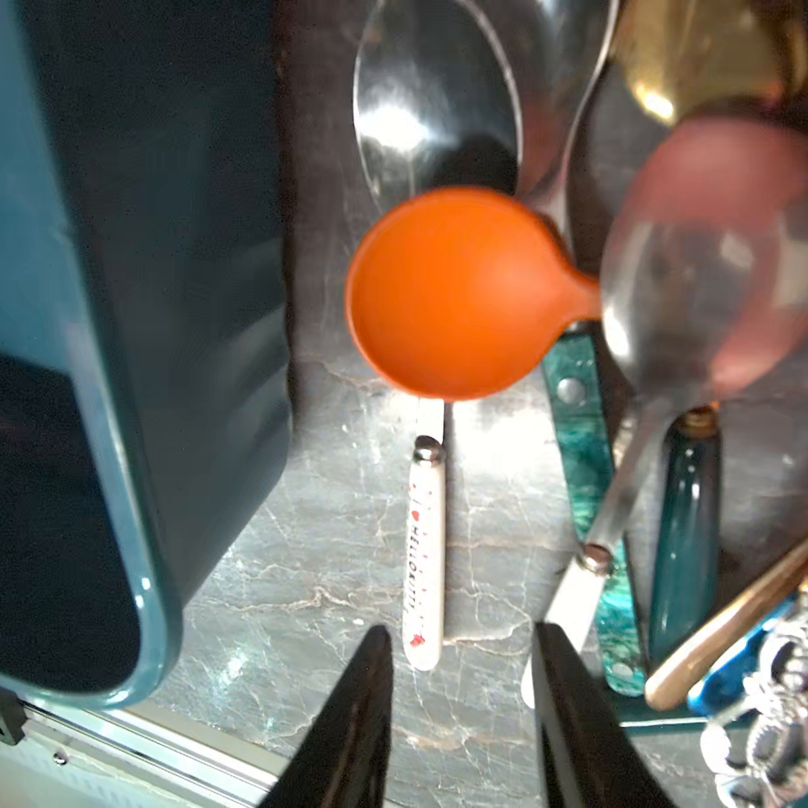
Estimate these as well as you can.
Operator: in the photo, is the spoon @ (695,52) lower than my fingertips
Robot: no
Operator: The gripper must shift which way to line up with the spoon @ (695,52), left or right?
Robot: right
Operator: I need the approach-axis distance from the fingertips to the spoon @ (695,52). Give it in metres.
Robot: 0.030 meters
